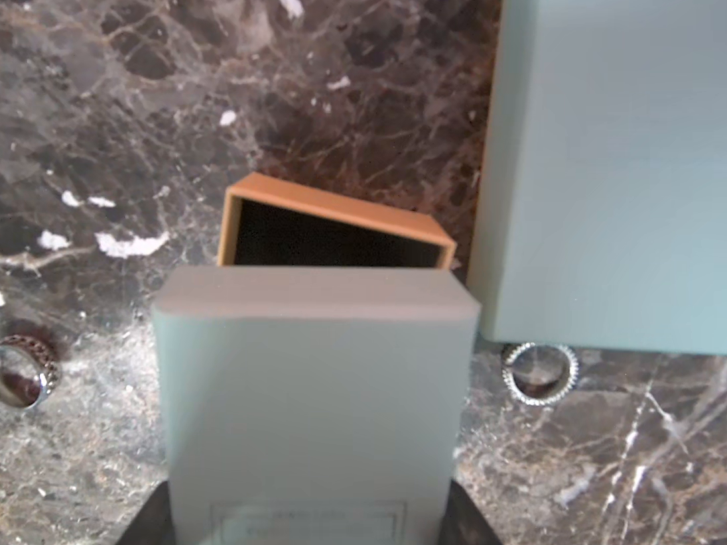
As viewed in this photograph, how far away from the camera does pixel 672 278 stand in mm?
95

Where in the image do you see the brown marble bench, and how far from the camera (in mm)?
(86, 45), 101 mm

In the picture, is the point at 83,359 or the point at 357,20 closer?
the point at 357,20

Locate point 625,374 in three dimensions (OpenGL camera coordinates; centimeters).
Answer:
(7.0, -2.6, -13.5)

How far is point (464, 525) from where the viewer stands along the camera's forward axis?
86 millimetres

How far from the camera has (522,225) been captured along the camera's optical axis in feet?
0.30

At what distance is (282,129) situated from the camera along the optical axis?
110 millimetres

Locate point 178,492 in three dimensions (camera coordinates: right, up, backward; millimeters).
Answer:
(-33, -36, -78)

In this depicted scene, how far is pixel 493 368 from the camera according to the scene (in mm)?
134

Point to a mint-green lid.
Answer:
(313, 390)

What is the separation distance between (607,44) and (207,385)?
0.09 meters

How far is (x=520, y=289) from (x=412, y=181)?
0.04 m

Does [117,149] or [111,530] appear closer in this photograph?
[117,149]

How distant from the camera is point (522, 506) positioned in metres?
0.15

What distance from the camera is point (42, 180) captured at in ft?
0.36

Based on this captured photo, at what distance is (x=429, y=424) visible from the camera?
8.1 centimetres

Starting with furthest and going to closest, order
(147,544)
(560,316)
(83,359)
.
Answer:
(83,359)
(560,316)
(147,544)

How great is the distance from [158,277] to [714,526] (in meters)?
0.18

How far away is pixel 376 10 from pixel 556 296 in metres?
0.07
